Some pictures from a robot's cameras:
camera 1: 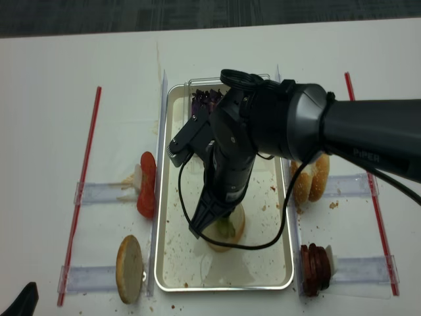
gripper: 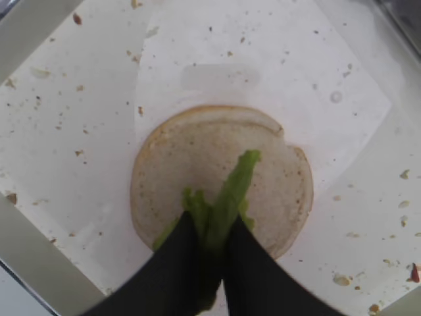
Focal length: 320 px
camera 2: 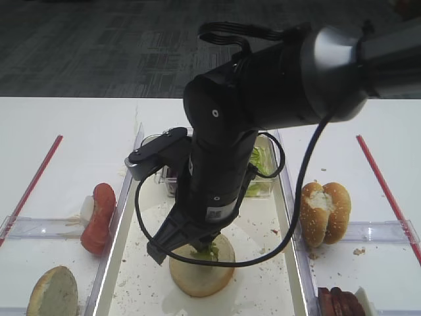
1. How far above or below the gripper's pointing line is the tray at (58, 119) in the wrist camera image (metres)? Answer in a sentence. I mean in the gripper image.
Looking through the wrist camera, the vertical separation between the gripper's forward line and the tray at (58, 119) is 0.026 metres up.
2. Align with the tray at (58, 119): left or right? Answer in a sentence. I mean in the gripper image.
The side of the gripper that the tray at (58, 119) is on is the left.
